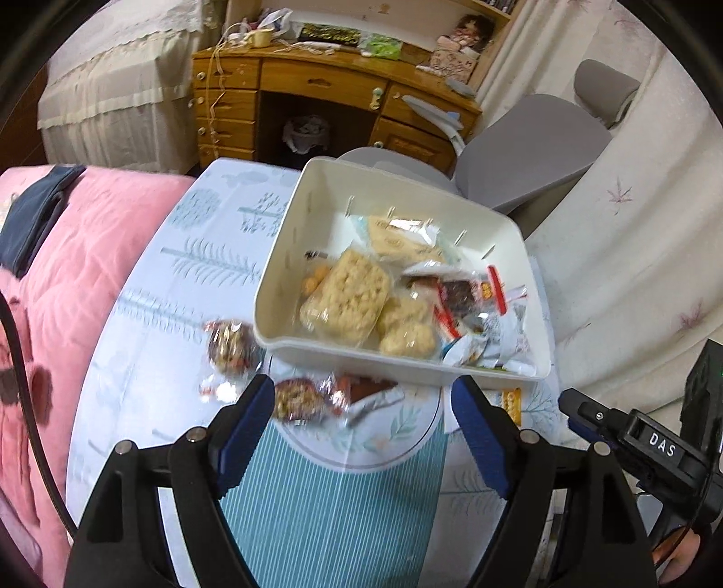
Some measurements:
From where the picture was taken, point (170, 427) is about 217 millimeters away.
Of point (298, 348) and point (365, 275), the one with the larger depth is point (365, 275).
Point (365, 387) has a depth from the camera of 279 millimeters.
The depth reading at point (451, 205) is 361 millimeters.
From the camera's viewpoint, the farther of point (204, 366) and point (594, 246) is point (594, 246).
